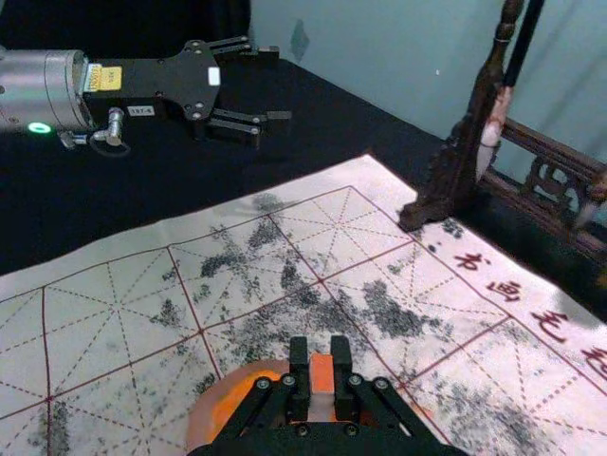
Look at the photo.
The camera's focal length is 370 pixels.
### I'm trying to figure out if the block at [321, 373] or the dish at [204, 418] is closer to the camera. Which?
That's the block.

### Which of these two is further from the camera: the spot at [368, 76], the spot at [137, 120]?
The spot at [368, 76].

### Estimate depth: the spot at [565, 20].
32.0 cm or so.

